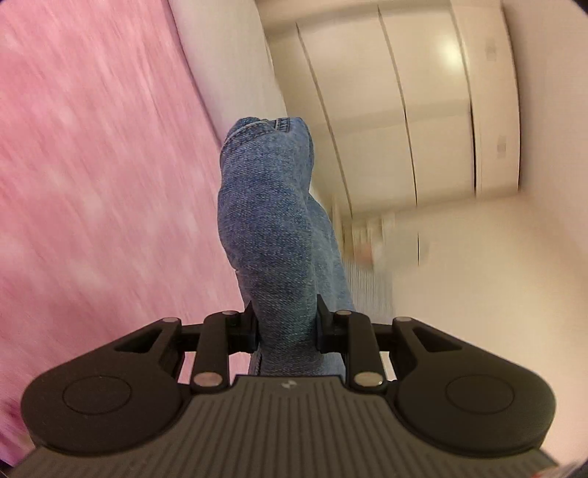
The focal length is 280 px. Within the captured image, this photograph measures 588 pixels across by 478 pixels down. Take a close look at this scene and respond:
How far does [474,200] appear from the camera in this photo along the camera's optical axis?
6.904 ft

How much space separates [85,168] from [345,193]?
7.324 feet

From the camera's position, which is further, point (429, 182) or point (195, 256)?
point (429, 182)

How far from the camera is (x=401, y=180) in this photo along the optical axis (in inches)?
88.90

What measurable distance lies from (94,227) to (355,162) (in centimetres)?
214.3

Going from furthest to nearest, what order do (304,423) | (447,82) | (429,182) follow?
(429,182) → (447,82) → (304,423)

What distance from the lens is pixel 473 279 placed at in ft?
5.011

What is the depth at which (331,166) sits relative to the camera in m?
2.255

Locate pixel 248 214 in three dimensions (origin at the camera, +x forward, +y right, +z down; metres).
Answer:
(0.108, -0.017, -0.008)

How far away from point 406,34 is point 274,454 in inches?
88.89

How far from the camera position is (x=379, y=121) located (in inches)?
77.50

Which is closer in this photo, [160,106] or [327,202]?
[160,106]

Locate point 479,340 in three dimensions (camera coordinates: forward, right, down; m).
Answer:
(1.207, 1.073, 0.591)

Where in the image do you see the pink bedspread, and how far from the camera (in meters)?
[91, 166], 0.351 meters

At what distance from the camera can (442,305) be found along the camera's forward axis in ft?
4.872

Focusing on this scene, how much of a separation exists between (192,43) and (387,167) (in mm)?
1946

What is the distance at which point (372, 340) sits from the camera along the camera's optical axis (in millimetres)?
81

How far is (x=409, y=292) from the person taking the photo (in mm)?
1657
